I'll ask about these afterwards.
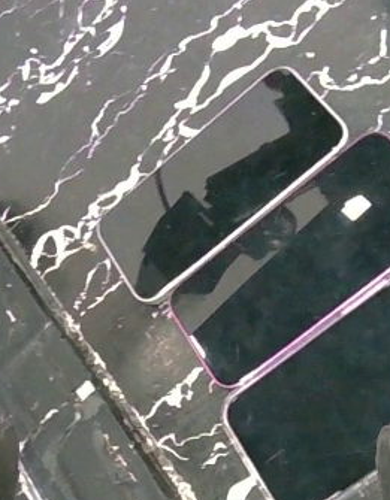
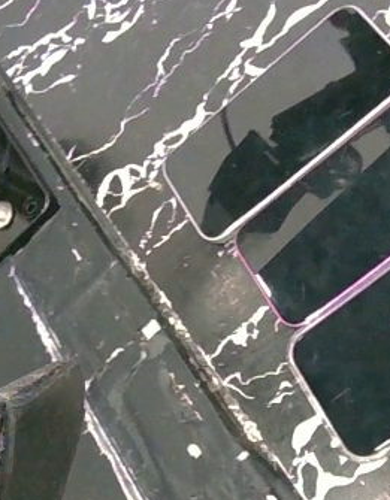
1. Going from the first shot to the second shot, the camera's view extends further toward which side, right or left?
Left.
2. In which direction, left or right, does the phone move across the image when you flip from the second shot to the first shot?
Left.
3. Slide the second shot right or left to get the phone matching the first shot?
Left.
